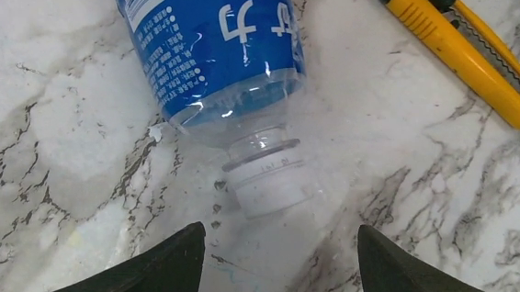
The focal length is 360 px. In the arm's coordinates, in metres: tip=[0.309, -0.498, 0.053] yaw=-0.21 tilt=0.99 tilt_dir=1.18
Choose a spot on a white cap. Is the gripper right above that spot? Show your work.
White cap: pixel (270, 183)
Going straight down, the gripper lands at: (267, 230)
Offset right in the picture: about -0.007 m
Offset up in the picture: about 0.019 m
Picture right, in the arm's axes = (cos(yaw), sin(yaw)) = (cos(-0.21), sin(-0.21)) = (0.978, -0.208)
Picture up, in the arm's axes = (-sin(yaw), cos(yaw)) = (0.208, 0.978)
Move = offset right * picture right + offset up * picture up = -0.007 * (0.978, -0.208) + 0.019 * (0.208, 0.978) = (-0.003, 0.020) m
Goal = tip + move = (0.309, -0.498) + (-0.003, 0.020) = (0.306, -0.478) m
Length of the move = sqrt((-0.003)^2 + 0.020^2) = 0.02022 m
Lined up (within 0.02 m)? 0.02022 >= 0.02, so no
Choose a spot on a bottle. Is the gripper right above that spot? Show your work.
Bottle: pixel (213, 27)
Going straight down, the gripper lands at: (267, 230)
Offset right in the picture: about -0.029 m
Offset up in the picture: about 0.066 m
Picture right, in the arm's axes = (cos(yaw), sin(yaw)) = (cos(-0.21), sin(-0.21)) = (0.978, -0.208)
Picture up, in the arm's axes = (-sin(yaw), cos(yaw)) = (0.208, 0.978)
Move = offset right * picture right + offset up * picture up = -0.029 * (0.978, -0.208) + 0.066 * (0.208, 0.978) = (-0.015, 0.071) m
Goal = tip + move = (0.309, -0.498) + (-0.015, 0.071) = (0.294, -0.427) m
Length of the move = sqrt((-0.015)^2 + 0.071^2) = 0.073 m
Lined up (within 0.02 m)? 0.073 >= 0.02, so no
